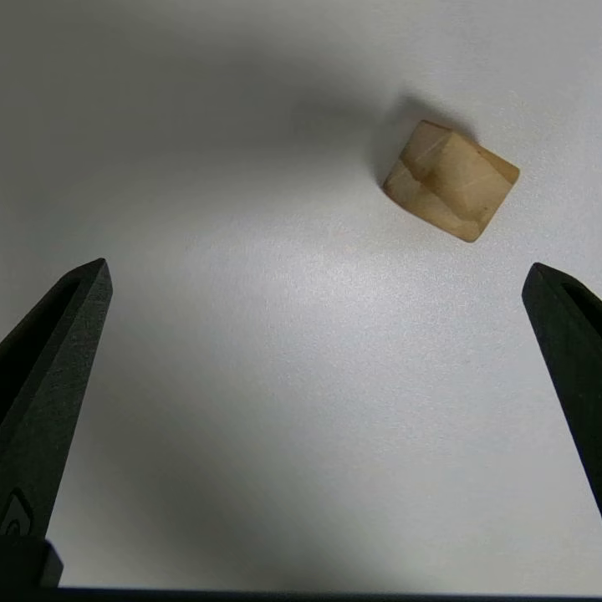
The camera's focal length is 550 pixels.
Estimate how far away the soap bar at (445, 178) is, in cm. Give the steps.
True size ≈ 3.4 cm
Edge pixels: (401, 153), (497, 208)
Apparent size = √((497 - 401)² + (208 - 153)²) = 111 px
Distance = focal length · true size / apparent size = 550 · 3.4 / 111 = 16.8 cm
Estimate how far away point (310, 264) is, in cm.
19.2
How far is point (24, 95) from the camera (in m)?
0.159
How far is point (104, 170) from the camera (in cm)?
17.1
